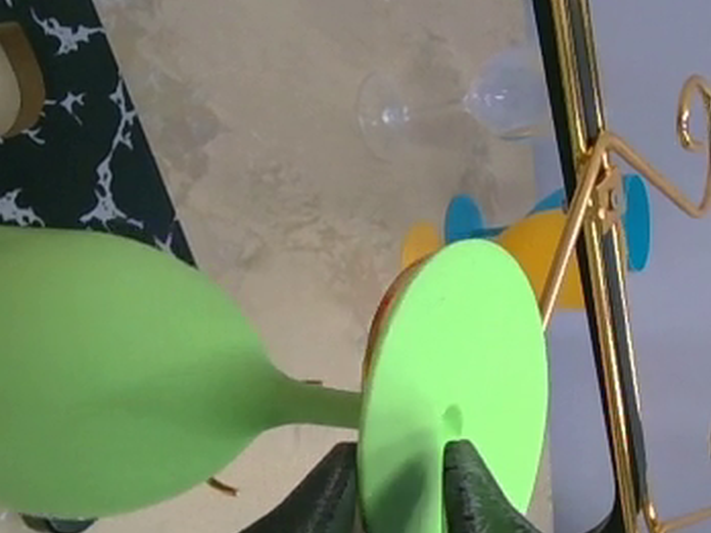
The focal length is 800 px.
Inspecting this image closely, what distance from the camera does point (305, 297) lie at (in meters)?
0.56

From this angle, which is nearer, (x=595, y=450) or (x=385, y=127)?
(x=385, y=127)

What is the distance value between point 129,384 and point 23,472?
0.04 m

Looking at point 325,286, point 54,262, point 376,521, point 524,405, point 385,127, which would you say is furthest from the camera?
point 385,127

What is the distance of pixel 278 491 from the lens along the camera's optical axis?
52.7 centimetres

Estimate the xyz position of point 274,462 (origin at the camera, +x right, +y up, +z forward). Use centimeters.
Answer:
(-5.2, -12.9, 52.4)

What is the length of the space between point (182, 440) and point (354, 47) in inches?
19.17

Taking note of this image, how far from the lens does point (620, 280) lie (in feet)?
0.80

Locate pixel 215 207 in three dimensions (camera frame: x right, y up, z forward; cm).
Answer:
(-8.3, 3.5, 49.8)

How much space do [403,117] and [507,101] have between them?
4.85 inches

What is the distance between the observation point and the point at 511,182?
0.84m

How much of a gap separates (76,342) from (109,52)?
266 millimetres

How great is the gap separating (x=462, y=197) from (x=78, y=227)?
42.5 centimetres

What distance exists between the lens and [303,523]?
99 mm

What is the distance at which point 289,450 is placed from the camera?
53.6cm

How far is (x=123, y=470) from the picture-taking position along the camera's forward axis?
19.1 cm

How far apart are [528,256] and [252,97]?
0.23 meters

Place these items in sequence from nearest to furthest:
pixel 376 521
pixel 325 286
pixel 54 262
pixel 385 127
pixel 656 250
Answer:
pixel 376 521, pixel 54 262, pixel 325 286, pixel 385 127, pixel 656 250

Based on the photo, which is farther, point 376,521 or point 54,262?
point 54,262

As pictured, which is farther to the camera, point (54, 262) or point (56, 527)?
point (56, 527)

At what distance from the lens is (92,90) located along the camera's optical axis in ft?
1.34

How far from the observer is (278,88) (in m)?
0.55

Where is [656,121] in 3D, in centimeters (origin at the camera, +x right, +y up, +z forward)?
(33.3, 16.0, 85.8)
